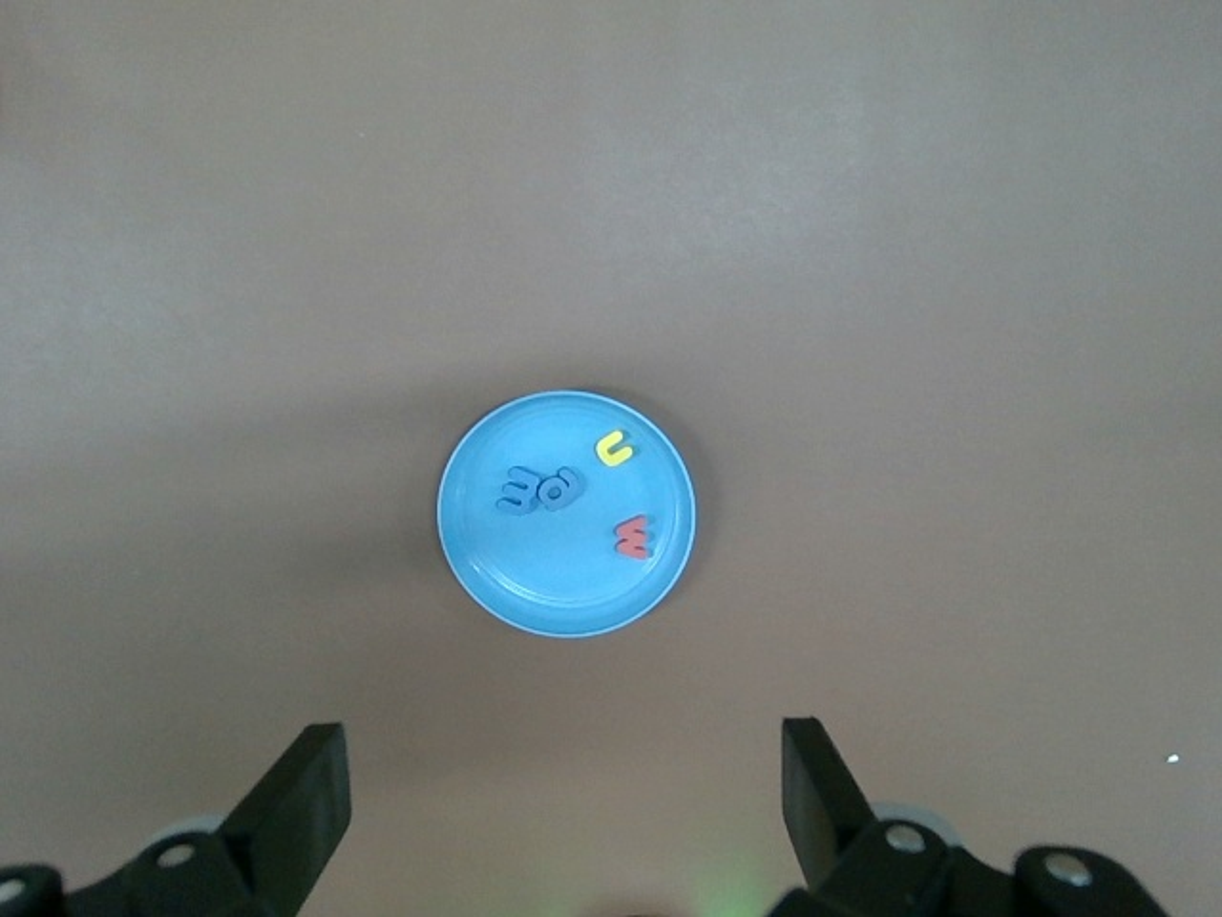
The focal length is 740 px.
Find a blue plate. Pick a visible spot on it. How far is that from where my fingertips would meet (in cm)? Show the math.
Where the fingertips would meet: at (566, 730), depth ≈ 16.4 cm
Blue plate: at (497, 564), depth ≈ 59.8 cm
Forward = object depth − fingertip depth = 59.8 − 16.4 = 43.4 cm
Right of the fingertips ≈ -8.4 cm
Down from the fingertips ≈ 2.4 cm
Straight-line distance = √(forward² + right² + down²) = √(43.4² + (-8.4)² + 2.4²) = 44.3 cm
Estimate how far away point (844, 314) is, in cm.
55.4
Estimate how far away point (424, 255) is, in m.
0.547
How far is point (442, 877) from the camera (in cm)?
68.0
